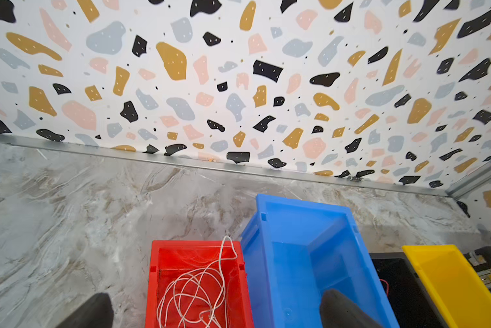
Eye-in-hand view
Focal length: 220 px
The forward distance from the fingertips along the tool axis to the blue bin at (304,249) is 0.24 metres.
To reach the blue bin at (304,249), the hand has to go right.
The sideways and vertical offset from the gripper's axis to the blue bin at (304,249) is 0.16 metres to the right and 0.20 metres down.
